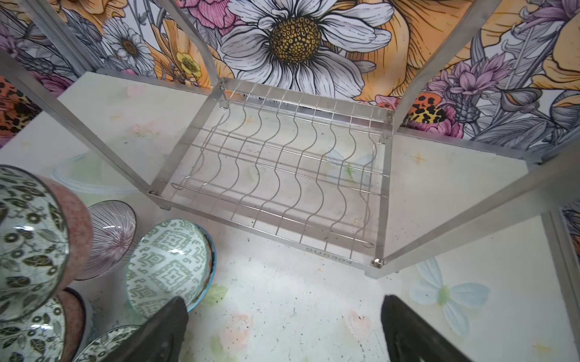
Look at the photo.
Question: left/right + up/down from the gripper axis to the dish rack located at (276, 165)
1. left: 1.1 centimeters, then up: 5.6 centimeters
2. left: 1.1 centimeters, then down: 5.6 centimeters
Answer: 2

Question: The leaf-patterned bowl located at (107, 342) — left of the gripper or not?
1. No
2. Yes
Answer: 2

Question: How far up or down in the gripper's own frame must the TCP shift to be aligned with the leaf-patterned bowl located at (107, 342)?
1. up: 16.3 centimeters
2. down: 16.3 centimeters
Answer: 2

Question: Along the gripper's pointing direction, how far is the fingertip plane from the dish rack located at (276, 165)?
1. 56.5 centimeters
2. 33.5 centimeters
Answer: 2

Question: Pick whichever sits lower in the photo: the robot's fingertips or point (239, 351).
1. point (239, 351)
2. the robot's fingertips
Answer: 1

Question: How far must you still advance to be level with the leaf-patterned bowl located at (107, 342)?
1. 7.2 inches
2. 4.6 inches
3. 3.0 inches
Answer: 3

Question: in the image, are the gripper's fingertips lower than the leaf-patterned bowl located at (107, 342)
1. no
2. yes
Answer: 1

